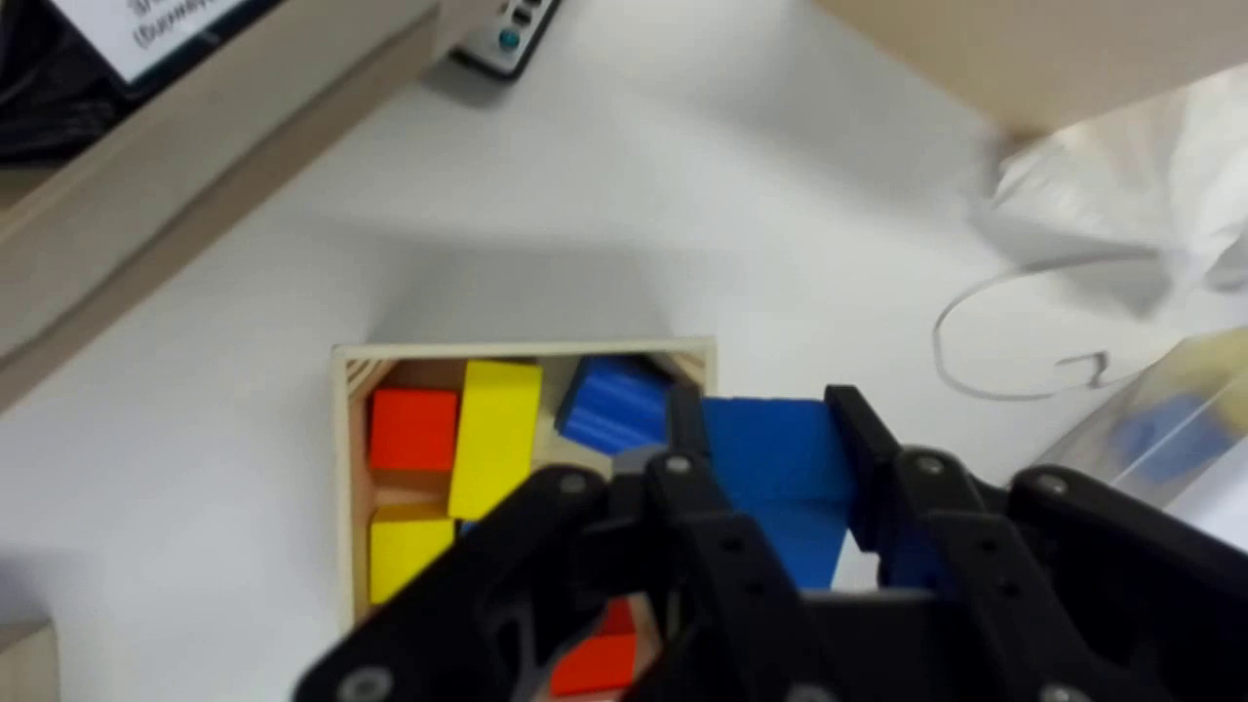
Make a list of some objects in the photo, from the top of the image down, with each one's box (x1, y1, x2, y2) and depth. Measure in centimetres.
remote control: [453, 0, 560, 81]; 27.5 cm
wooden box: [815, 0, 1248, 136]; 30.0 cm
clear plastic bag: [990, 67, 1248, 318]; 31.6 cm
clear plastic container: [1038, 329, 1248, 509]; 34.9 cm
wooden box: [332, 338, 716, 632]; 24.2 cm
yellow block: [448, 361, 541, 521]; 27.1 cm
red block: [370, 388, 458, 471]; 27.4 cm
yellow block: [370, 504, 454, 604]; 26.9 cm
wooden box: [0, 623, 59, 702]; 25.4 cm

